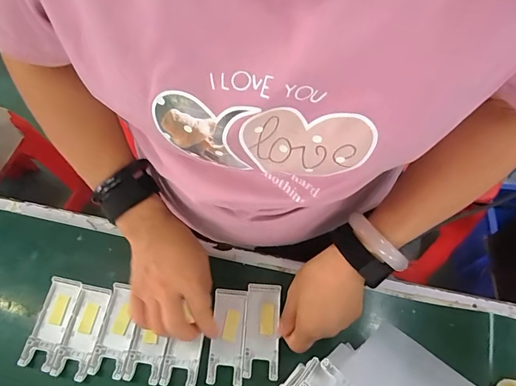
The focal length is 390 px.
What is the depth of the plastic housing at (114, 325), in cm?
45.4
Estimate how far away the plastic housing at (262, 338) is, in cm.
44.8
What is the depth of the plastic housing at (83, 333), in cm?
45.4
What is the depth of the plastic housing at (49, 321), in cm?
46.0
